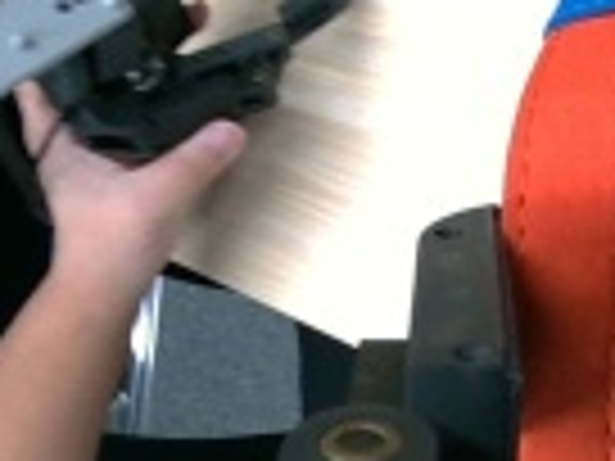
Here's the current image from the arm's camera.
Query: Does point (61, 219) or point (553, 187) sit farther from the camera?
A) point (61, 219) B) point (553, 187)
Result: A
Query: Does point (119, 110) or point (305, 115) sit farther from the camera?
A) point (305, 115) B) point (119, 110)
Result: A
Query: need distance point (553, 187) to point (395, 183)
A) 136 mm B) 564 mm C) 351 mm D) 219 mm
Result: C
